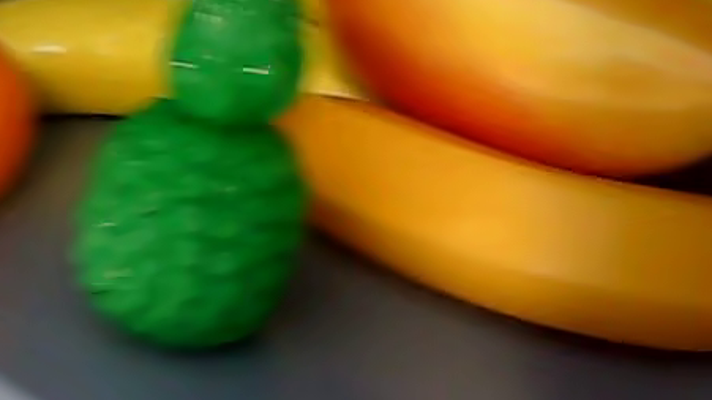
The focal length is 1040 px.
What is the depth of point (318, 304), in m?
0.210
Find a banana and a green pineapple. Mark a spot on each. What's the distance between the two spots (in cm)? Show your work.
Banana: pixel (608, 260), depth ≈ 18.8 cm
Green pineapple: pixel (191, 215), depth ≈ 17.5 cm
Offset across the image ≈ 7.6 cm
Depth offset = 18.8 − 17.5 = 1.3 cm
Total distance = √(offset across the image² + depth offset²) = √(7.6² + 1.3²) = 7.7 cm
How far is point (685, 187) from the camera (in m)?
0.204
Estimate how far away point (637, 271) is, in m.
0.186
